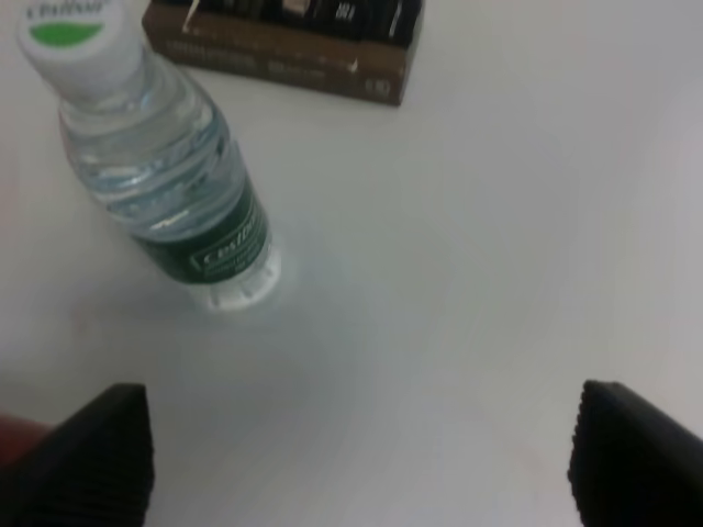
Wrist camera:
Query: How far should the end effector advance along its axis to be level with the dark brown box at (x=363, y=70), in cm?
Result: 27.3
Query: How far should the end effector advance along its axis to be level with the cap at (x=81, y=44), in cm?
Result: 10.2
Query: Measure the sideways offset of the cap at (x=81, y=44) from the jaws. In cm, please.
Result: 8.0 to the left
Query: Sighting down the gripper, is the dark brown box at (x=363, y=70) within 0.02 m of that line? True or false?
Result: false
